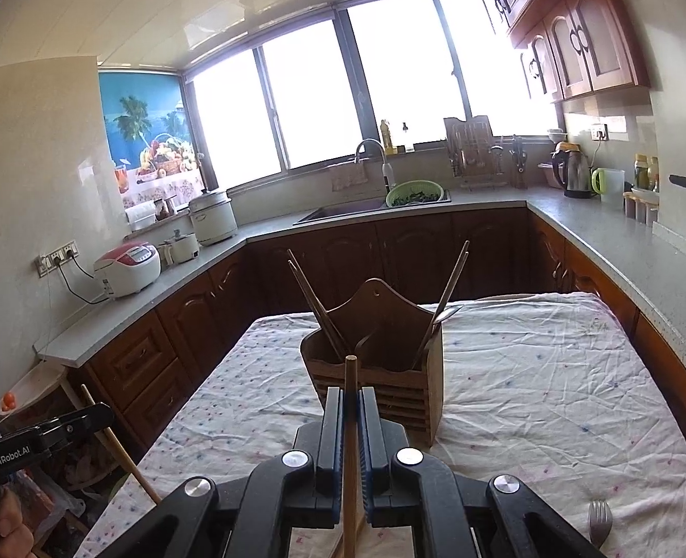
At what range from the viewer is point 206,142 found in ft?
7.513

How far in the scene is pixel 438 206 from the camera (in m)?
1.345

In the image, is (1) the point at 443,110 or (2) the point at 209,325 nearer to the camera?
(2) the point at 209,325

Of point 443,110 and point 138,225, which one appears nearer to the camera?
point 138,225

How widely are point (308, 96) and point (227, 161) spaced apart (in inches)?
33.11

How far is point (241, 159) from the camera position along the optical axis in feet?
7.571

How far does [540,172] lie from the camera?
4.848ft

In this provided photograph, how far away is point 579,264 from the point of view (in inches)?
28.37

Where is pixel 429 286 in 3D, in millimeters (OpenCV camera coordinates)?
(420, 33, 1503)

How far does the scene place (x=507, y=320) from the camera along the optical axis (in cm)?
52.5

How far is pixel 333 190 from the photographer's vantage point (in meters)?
2.017

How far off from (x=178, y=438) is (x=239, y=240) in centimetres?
136.3

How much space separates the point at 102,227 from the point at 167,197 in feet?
2.276

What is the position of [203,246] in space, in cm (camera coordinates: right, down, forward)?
(-83.2, -20.9, 177.1)

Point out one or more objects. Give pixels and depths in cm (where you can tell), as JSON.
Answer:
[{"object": "fork", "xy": [600, 518]}, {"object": "wooden utensil holder", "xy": [379, 373], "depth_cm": 31.3}, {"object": "sink", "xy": [364, 207]}, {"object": "white dotted cloth", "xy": [545, 383], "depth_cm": 36.0}]

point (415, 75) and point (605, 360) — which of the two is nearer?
point (605, 360)

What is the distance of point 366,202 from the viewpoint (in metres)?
1.900

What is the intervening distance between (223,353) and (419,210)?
3.721 feet
